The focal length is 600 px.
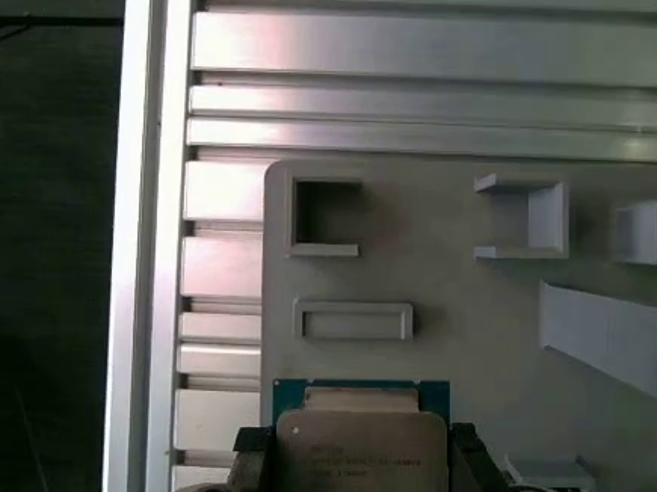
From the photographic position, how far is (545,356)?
0.306 meters

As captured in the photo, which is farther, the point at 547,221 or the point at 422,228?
the point at 422,228

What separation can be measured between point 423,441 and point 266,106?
21.1 centimetres

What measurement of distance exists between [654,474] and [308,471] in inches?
9.39

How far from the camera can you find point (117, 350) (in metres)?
0.315

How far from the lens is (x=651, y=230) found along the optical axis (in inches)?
10.59

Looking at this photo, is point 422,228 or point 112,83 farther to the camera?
point 112,83

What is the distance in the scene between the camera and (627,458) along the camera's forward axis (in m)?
0.307

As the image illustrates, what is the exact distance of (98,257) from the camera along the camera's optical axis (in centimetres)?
116.5

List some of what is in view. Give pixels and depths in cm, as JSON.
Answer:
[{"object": "cpu", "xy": [363, 491], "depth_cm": 15.0}]

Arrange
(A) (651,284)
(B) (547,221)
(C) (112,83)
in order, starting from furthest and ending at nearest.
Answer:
(C) (112,83)
(A) (651,284)
(B) (547,221)

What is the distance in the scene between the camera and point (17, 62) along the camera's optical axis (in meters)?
1.167

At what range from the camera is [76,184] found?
45.95 inches

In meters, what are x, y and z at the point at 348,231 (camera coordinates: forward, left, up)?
(0.306, -0.010, 0.008)

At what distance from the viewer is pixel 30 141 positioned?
1.169 metres

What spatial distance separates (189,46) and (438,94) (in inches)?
5.30

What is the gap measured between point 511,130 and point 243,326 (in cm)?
17.3

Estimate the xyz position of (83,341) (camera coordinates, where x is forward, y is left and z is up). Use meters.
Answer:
(1.165, 0.474, -0.186)
